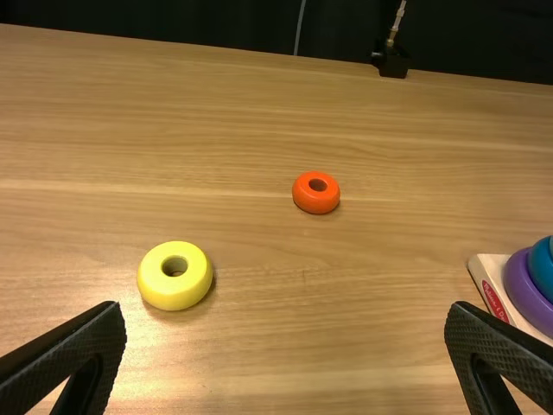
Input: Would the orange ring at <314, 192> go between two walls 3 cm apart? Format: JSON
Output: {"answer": false}
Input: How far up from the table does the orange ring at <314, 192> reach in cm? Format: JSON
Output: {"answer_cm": 2.0}
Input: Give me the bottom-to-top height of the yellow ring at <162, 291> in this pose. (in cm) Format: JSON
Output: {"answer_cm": 2.1}
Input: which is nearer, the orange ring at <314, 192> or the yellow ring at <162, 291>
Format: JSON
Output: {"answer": "yellow ring"}
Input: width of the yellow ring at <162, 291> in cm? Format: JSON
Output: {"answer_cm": 4.6}
